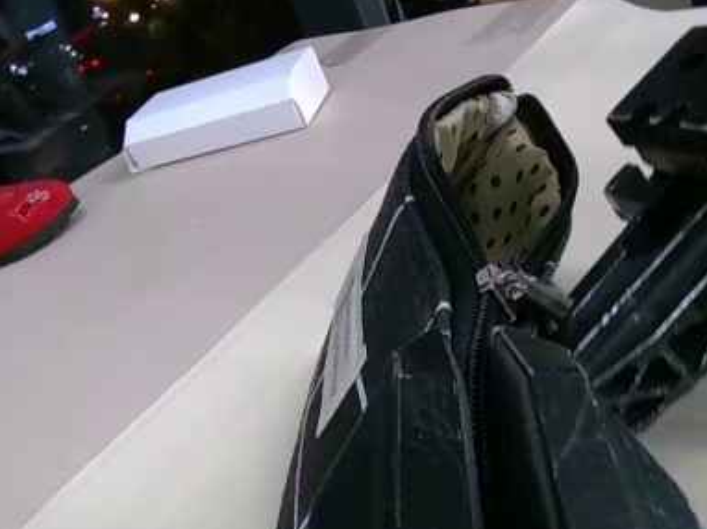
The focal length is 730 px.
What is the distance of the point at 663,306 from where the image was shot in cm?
13.0

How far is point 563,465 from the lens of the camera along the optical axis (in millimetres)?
63

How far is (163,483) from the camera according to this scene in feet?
0.895

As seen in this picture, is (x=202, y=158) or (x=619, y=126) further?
(x=202, y=158)

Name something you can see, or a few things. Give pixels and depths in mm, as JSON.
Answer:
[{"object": "soft black fabric grid pouch", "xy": [395, 431], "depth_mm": 67}]

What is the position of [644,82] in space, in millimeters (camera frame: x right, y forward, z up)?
(62, 156, 39)

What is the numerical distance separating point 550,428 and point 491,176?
0.108m

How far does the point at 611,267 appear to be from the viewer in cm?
14.2

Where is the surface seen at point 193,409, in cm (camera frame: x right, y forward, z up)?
(-6.7, 30.8, -6.1)

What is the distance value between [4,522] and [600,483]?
29.1 centimetres

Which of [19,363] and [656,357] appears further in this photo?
[19,363]

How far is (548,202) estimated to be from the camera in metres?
0.168

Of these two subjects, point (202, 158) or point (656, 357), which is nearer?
point (656, 357)

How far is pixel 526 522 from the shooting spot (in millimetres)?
63

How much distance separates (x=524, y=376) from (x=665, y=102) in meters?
0.094

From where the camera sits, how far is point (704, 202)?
0.137 m

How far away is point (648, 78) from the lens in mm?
156
